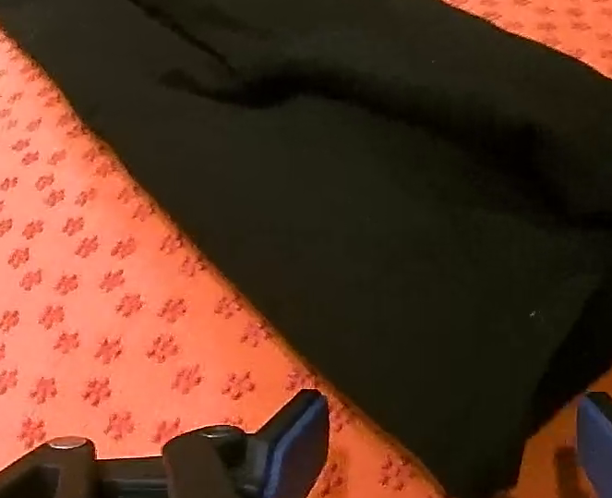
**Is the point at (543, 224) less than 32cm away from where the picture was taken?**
Yes

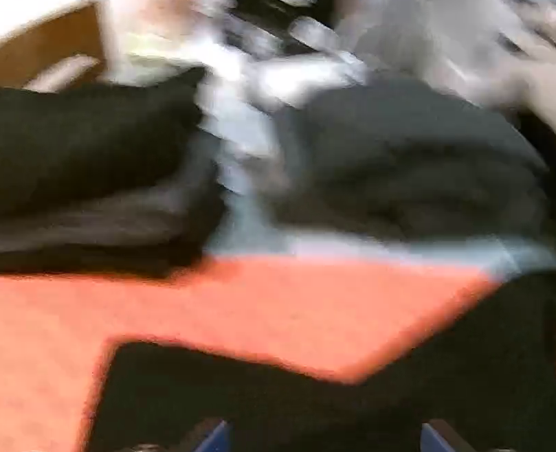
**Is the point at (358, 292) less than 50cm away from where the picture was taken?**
Yes

